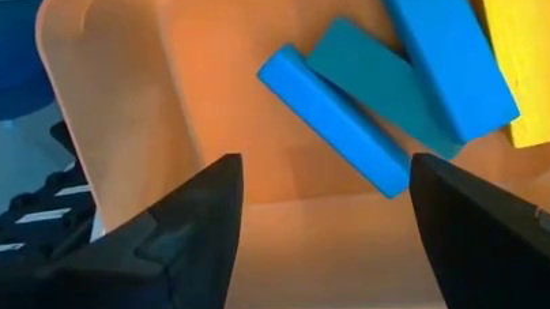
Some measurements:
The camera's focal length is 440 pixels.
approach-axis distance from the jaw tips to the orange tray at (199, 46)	105mm.
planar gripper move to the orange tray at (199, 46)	53mm left / 7mm up.
